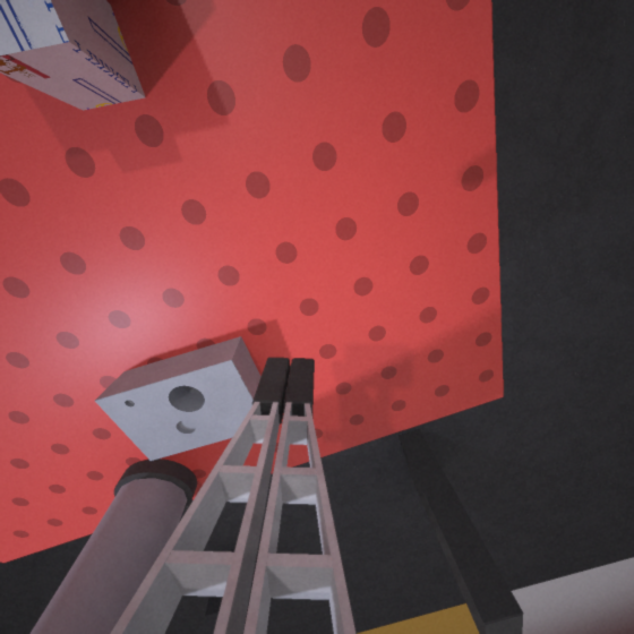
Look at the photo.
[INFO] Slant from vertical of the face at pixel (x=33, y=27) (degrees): 90
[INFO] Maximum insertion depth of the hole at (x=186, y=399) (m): 0.023
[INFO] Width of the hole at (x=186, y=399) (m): 0.030
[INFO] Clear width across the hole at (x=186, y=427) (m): 0.017
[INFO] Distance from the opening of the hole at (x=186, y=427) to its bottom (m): 0.004
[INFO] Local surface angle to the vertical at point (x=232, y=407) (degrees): 90
